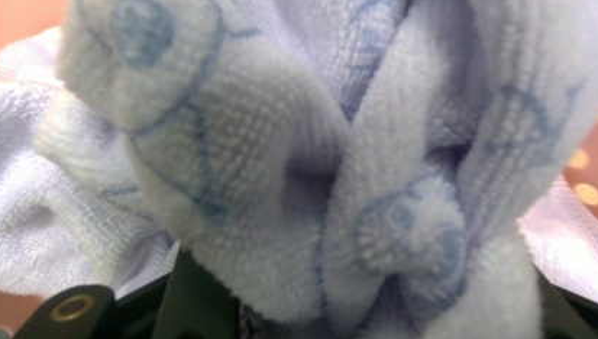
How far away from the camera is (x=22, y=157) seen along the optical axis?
0.330 feet

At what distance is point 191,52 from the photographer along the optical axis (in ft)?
0.162

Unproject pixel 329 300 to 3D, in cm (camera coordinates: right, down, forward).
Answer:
(0.6, 2.7, 6.4)

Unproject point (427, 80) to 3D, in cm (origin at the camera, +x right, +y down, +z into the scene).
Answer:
(2.3, -1.6, 5.6)

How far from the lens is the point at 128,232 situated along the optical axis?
98mm

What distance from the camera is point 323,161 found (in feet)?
0.205

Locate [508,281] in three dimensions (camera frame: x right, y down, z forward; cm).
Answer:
(3.8, 2.0, 5.6)

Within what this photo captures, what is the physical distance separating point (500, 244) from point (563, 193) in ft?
0.322

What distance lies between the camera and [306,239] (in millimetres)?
63

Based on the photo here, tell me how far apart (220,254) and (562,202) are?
0.139m

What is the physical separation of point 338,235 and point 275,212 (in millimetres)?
13

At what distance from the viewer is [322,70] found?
6.3 centimetres

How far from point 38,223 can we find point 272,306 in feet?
0.299

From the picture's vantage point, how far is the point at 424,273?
0.184 feet

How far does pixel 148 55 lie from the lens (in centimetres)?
4.9

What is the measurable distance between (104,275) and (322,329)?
79mm

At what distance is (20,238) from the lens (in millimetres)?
103
